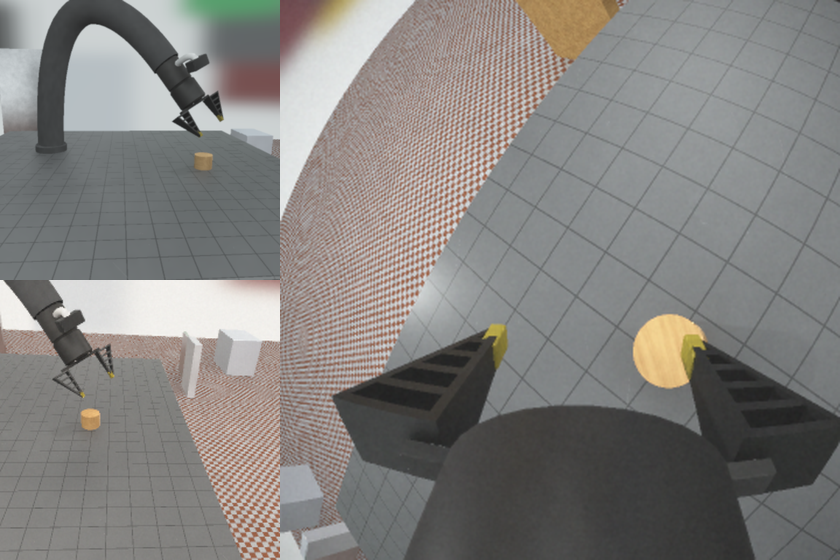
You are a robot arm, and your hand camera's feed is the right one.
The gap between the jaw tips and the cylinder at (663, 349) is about 64 millimeters.
